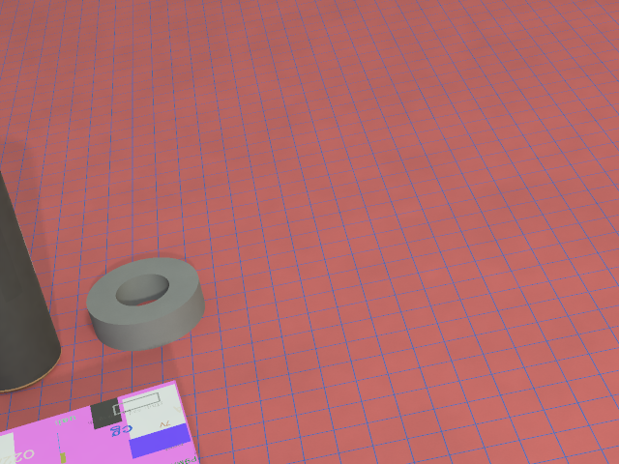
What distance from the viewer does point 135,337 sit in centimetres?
66.8

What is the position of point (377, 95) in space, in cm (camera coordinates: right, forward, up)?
(5.2, 90.2, 10.5)

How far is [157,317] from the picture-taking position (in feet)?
2.181

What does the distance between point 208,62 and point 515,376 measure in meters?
0.498

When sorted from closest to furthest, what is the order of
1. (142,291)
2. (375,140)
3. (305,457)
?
(305,457), (142,291), (375,140)

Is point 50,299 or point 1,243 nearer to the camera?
point 1,243

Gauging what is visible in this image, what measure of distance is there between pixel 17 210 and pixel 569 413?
43.8 cm

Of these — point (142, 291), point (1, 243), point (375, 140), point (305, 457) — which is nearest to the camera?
point (305, 457)

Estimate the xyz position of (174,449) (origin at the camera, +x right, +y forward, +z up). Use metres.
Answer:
(-0.058, 0.509, -0.094)

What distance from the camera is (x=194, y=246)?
0.758 meters

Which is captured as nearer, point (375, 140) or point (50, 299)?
point (50, 299)

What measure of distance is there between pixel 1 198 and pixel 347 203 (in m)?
0.245

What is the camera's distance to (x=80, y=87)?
3.299 ft

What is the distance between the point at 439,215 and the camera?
29.29 inches

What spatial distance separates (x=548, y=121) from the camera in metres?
0.824

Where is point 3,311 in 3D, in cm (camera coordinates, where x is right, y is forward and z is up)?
(-16.3, 62.9, -4.3)

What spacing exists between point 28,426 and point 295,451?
0.428ft

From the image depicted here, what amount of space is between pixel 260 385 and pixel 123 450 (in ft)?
0.423

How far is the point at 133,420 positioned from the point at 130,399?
15mm

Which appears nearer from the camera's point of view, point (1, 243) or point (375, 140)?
point (1, 243)

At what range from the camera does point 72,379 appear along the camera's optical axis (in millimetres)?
661

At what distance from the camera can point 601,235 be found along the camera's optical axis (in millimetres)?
697

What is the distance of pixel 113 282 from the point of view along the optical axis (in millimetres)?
703
